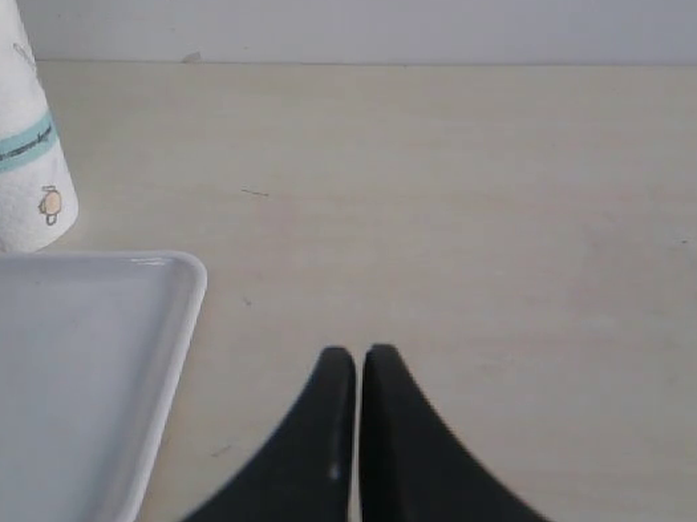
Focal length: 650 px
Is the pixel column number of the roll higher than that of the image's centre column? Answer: no
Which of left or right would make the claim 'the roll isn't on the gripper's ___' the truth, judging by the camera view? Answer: right
